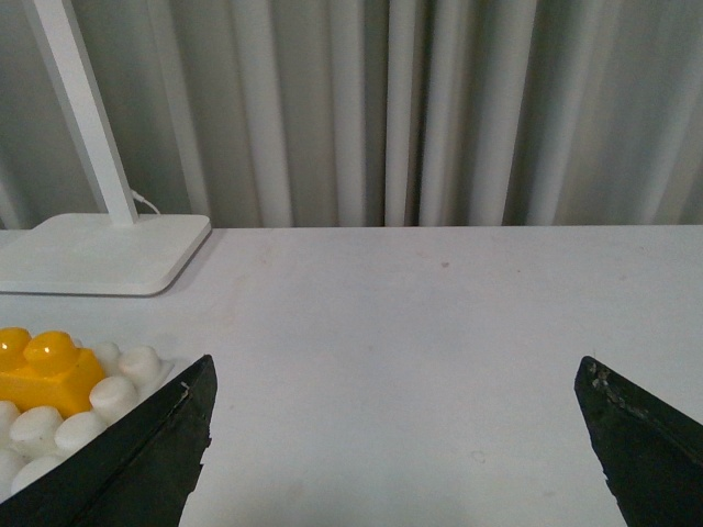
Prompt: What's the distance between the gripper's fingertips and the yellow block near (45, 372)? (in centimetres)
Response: 25.6 centimetres

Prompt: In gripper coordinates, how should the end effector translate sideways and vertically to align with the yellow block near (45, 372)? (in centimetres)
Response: left 19.4 centimetres, down 11.7 centimetres

